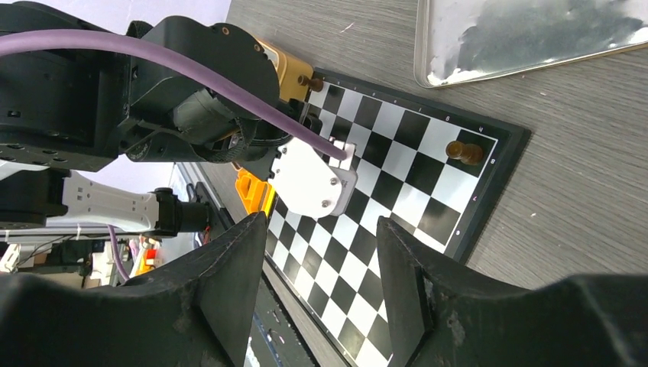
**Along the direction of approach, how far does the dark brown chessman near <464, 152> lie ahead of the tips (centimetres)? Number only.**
9.3

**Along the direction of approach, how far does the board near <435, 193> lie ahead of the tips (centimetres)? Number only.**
9.7

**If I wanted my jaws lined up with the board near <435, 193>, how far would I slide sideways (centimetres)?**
right: 9.9

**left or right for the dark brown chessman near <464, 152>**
right

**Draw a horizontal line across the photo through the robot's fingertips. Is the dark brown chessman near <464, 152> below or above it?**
above

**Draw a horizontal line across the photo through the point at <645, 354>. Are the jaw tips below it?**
no

